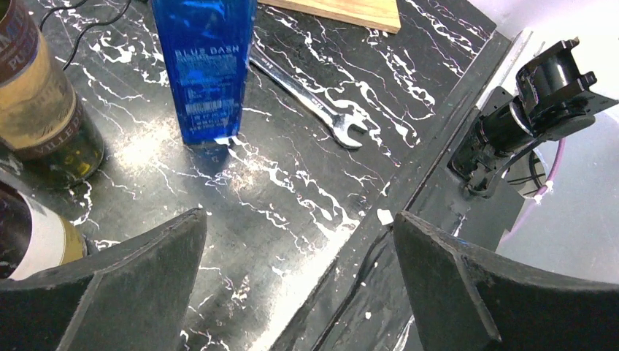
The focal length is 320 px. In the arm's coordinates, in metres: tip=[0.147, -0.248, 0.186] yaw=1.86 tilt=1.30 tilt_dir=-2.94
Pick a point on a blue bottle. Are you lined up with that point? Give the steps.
Blue bottle: at (204, 66)
Where the gripper would land if it went straight down: (249, 266)
Offset right in the picture ≈ -0.057 m
Offset up in the picture ≈ 0.131 m
Picture right, in the arm's axes = (cos(yaw), sin(yaw)) = (cos(1.86), sin(1.86)) = (-0.285, 0.958)
Picture up, in the arm's axes = (-sin(yaw), cos(yaw)) = (-0.958, -0.285)
Move = offset right × picture right + offset up × picture up = -0.057 × (-0.285, 0.958) + 0.131 × (-0.958, -0.285) = (-0.109, -0.092) m
Target = tip + move = (0.147, -0.248) + (-0.109, -0.092) = (0.038, -0.340) m
Distance to move = √((-0.109)² + (-0.092)²) = 0.143 m
Lined up (within 0.02 m)? 0.143 ≥ 0.02, so no
